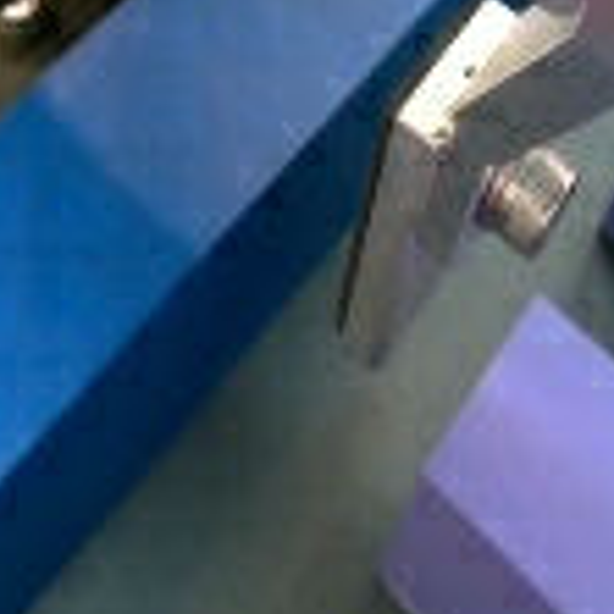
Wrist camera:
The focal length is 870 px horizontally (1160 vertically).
1. In terms of distance from the camera, by what margin does the spot at pixel 246,378 exceed the spot at pixel 24,445?
1) 4.2 inches
2) 2.0 inches
3) 1.4 inches
4) 2.9 inches
2
2. Guess how far the spot at pixel 312,268 is from the lens.
1) 13.6 inches
2) 6.6 inches
2
3. What depth would a depth sensor at the camera report for the spot at pixel 168,461?
1) 5.9 inches
2) 12.1 inches
1
